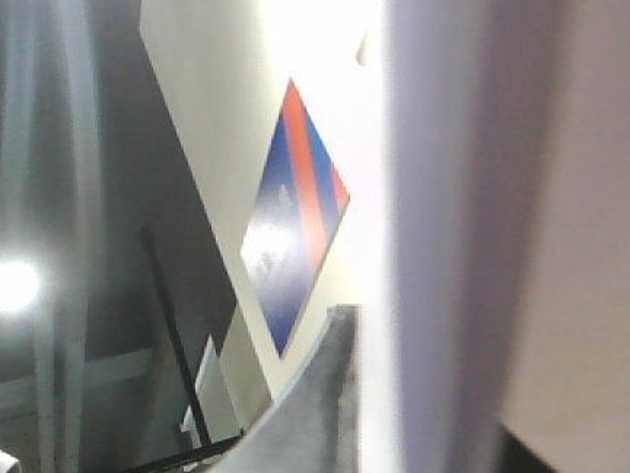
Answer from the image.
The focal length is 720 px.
- What's the depth to pixel (489, 282)?
A: 29 centimetres B: 14 centimetres
- A: 29 centimetres
- How much more depth does pixel (620, 259) have than pixel (492, 177)?
A: 32 centimetres B: 19 centimetres
- B: 19 centimetres
- Would you say pixel (474, 170) or pixel (293, 356) is farther from the camera?
A: pixel (293, 356) B: pixel (474, 170)
- A: pixel (293, 356)
- Judging from the image, how far is pixel (489, 282) from pixel (474, 170)?
A: 8 centimetres B: 13 centimetres
- B: 13 centimetres
- Give me the direct distance from pixel (620, 259) to pixel (293, 356).
A: 109 centimetres B: 224 centimetres
- A: 109 centimetres
